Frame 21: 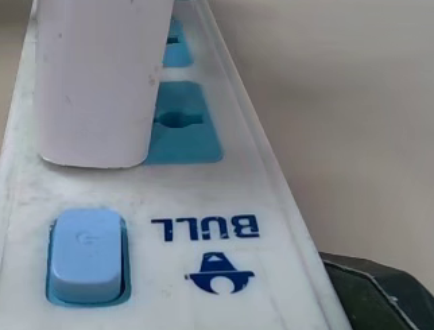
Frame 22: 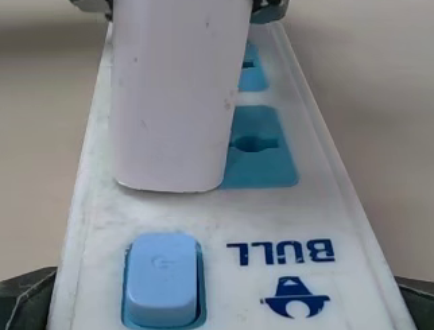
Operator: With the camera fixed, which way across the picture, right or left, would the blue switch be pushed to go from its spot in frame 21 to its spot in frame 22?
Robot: right
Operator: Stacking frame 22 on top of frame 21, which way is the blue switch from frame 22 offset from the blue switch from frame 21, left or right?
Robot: right
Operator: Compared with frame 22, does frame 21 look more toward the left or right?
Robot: right
